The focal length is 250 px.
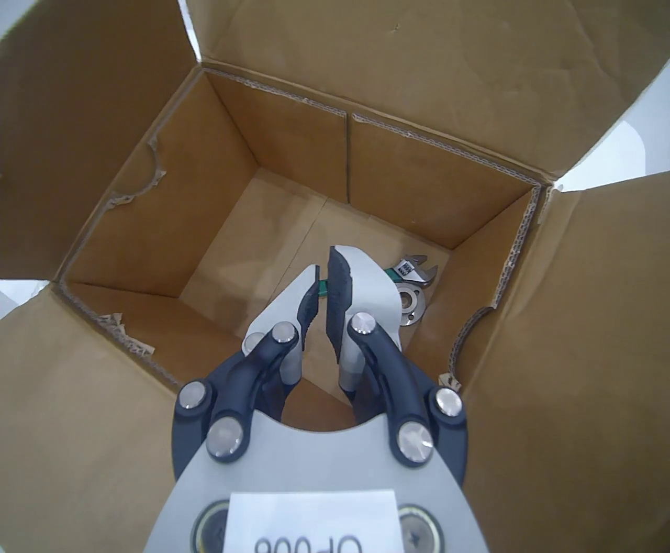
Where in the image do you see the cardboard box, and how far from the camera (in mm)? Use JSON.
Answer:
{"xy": [292, 153], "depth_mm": 278}

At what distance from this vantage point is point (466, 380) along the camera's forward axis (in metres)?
0.142

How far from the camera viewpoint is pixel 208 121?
0.254 meters

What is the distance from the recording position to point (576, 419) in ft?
0.302

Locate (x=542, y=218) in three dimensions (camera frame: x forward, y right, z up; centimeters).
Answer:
(14.6, 13.8, 3.2)

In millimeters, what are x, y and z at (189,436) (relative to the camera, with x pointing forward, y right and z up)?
(64, -34, -43)

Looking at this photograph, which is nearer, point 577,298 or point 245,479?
point 245,479

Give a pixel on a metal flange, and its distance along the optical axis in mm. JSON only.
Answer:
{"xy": [411, 308], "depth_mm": 283}

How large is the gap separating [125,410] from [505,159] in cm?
29.5

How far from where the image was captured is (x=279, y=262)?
337 millimetres

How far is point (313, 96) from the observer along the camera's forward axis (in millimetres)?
189

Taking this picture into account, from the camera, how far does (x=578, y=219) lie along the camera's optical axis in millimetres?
127

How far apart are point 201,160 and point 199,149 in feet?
0.040

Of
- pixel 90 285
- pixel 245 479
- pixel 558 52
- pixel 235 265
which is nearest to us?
pixel 245 479

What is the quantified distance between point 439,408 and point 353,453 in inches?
1.09

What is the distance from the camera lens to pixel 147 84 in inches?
7.33

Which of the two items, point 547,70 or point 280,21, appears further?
point 280,21

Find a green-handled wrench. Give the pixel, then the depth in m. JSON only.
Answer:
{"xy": [416, 269], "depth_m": 0.292}

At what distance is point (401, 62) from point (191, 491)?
0.666 ft

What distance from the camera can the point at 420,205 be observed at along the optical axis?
0.250 metres
